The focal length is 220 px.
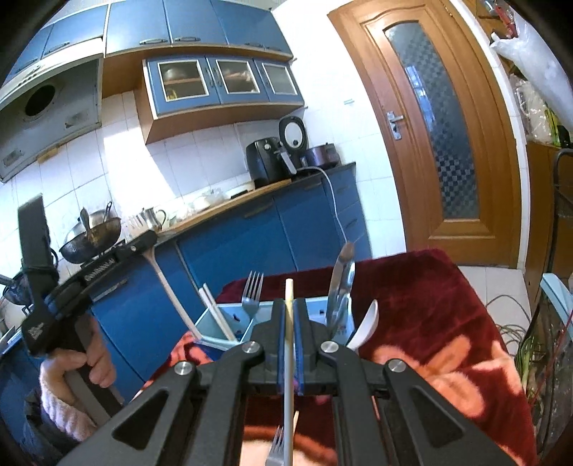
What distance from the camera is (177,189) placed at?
1.117 meters

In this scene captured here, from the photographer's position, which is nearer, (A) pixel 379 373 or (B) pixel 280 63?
(A) pixel 379 373

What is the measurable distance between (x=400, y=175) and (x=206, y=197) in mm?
1151

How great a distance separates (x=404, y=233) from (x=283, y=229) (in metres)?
0.887

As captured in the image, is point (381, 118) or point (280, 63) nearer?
point (381, 118)

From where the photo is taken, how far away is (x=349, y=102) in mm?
1181

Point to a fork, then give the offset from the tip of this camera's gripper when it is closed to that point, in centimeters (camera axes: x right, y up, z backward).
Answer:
[251,292], offset (-4.5, -1.7, -13.7)

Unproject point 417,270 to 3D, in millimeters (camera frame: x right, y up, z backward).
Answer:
(257, -42, -378)

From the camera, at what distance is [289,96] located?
1272 millimetres

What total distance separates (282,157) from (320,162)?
0.969 ft

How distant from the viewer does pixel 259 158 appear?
1.162m

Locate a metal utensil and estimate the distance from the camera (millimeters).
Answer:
(342,287), 214 millimeters

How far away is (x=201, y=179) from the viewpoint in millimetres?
1215

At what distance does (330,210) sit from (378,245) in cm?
57.3

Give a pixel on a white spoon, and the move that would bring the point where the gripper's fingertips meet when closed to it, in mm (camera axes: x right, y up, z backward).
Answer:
(367, 324), offset (73, -33, -54)

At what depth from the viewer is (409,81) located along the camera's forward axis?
84.1 cm

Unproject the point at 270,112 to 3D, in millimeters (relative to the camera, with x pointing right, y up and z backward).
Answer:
(-114, 962, -1328)

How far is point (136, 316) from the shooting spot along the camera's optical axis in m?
0.571

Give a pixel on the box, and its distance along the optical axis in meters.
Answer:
(211, 324), 0.280 meters

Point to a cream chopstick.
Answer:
[288,358]

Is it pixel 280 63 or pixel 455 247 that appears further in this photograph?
pixel 280 63

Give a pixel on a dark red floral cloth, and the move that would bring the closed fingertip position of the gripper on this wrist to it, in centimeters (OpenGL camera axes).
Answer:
(430,323), offset (20.4, -7.0, -12.5)

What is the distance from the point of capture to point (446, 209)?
1.077m
